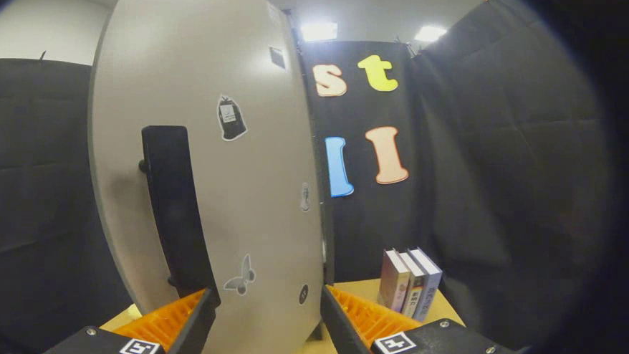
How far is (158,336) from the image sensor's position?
0.065 metres

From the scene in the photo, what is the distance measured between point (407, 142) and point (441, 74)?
1.598 feet

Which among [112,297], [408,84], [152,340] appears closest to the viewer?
[152,340]

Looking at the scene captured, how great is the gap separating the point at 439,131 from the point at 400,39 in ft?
2.504

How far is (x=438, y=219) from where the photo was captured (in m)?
1.018

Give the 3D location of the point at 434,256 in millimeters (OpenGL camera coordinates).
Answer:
(623, -433, -1006)

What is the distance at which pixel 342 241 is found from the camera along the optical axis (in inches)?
40.44

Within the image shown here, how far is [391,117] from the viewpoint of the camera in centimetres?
107.1

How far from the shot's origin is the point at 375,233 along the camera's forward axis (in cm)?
103.8

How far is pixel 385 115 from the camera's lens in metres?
1.069

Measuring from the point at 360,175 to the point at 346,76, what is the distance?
0.560 meters

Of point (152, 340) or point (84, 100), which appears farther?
point (84, 100)

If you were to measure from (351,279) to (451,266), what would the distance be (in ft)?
1.670

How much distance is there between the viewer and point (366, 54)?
42.95 inches

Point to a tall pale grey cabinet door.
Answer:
[233,211]

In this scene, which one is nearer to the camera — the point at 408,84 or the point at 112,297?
the point at 112,297

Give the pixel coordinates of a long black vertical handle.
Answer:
(175, 211)

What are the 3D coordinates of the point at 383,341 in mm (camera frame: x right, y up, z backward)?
(33, -73, -69)

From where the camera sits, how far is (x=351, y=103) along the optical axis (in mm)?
1057
